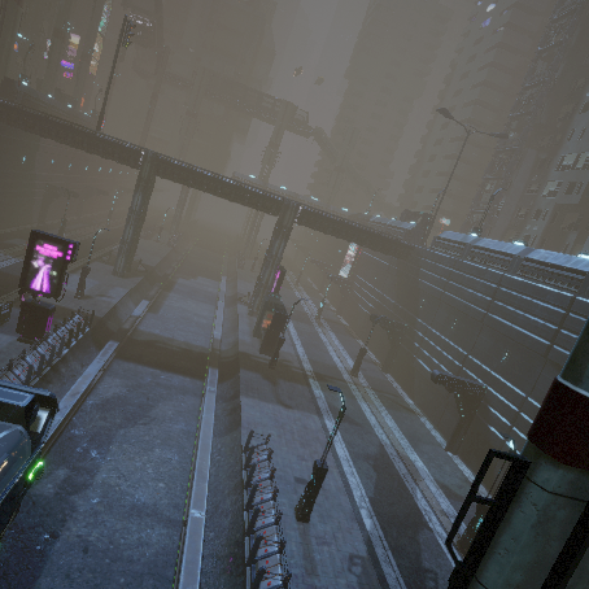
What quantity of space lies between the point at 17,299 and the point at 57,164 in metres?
29.0

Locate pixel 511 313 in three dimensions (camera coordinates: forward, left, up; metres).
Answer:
(26.47, -13.50, -1.15)

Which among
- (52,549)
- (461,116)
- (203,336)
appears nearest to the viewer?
(52,549)

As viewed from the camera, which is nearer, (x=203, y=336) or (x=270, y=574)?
(x=270, y=574)

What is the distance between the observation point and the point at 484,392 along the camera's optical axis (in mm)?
26596

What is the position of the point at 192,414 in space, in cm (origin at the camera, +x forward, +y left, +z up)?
(2314, 573, -668)

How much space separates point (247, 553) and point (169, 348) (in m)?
18.4

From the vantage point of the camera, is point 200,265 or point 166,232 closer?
point 200,265

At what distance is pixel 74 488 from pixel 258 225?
61.6 metres

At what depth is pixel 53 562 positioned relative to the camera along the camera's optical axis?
1270 centimetres

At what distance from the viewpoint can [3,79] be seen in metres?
40.2

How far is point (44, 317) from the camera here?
21684mm

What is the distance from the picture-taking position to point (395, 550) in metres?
17.0

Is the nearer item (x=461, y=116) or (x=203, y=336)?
(x=203, y=336)

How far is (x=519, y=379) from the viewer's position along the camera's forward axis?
24.7 meters

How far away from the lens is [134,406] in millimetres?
21874

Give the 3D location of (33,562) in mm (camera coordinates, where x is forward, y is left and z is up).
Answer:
(12476, 7941, -8102)

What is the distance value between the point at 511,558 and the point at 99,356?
2286 cm

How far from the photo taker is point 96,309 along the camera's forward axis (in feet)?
97.2

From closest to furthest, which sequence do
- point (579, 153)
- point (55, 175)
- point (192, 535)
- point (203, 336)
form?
1. point (192, 535)
2. point (203, 336)
3. point (579, 153)
4. point (55, 175)

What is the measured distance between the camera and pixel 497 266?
29.7 m

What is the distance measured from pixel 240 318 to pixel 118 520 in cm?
2540

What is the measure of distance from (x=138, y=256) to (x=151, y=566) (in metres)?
40.7
